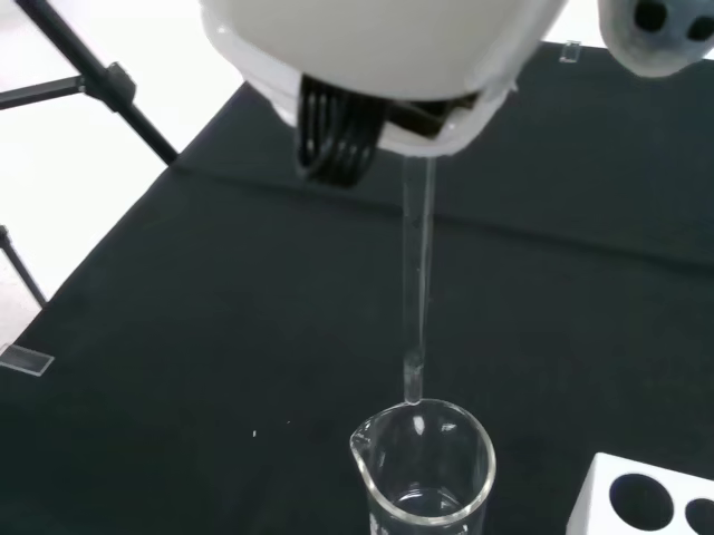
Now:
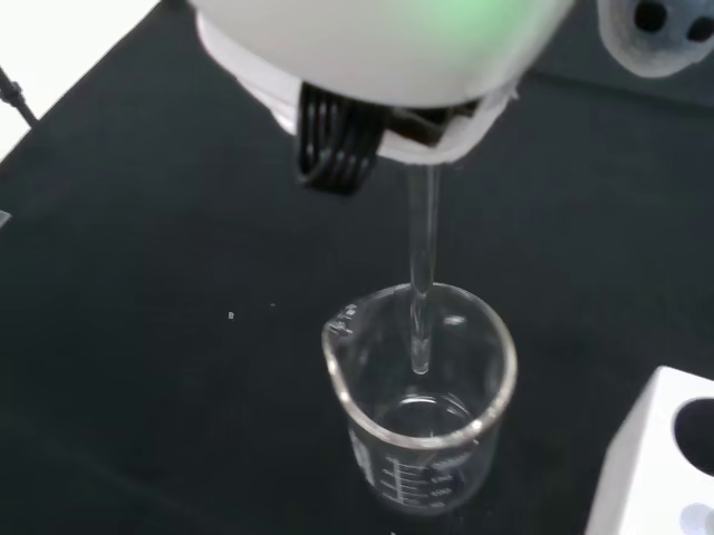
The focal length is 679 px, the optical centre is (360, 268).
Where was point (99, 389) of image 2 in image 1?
[148, 504]
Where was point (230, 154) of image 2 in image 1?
[241, 298]
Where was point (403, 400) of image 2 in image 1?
[407, 495]
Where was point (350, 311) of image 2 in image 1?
[367, 425]
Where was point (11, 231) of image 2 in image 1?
[57, 372]
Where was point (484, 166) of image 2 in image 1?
[450, 301]
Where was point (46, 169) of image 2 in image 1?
[83, 317]
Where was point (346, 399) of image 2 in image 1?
[373, 487]
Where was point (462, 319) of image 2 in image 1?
[453, 426]
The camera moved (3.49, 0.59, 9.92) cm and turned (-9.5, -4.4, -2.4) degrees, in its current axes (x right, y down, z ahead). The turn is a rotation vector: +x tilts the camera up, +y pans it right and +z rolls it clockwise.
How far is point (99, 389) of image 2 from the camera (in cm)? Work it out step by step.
In image 1: (148, 504)
Lens distortion: small
Corrected for the turn = (148, 504) rotated by (9.5, 4.4, 2.4) degrees = (205, 373)
Disparity in x = 205 - 99 = 106 px
Pixels from centre = 205 - 360 = -155 px
Depth = (focal length * move right - pixels from centre * move ahead) / disparity = (679 * 3.49 - (-155) * 9.92) / 106 = (2369.71 - (-1537.6)) / 106 = 3907.31 / 106 = 36.9 cm
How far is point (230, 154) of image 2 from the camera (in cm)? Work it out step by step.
In image 1: (241, 298)
Lens distortion: small
Corrected for the turn = (241, 298) rotated by (9.5, 4.4, 2.4) degrees = (295, 181)
Disparity in x = 295 - 230 = 65 px
Pixels from centre = 295 - 360 = -65 px
Depth = (focal length * move right - pixels from centre * move ahead) / disparity = (679 * 3.49 - (-65) * 9.92) / 65 = (2369.71 - (-644.8)) / 65 = 3014.51 / 65 = 46.4 cm
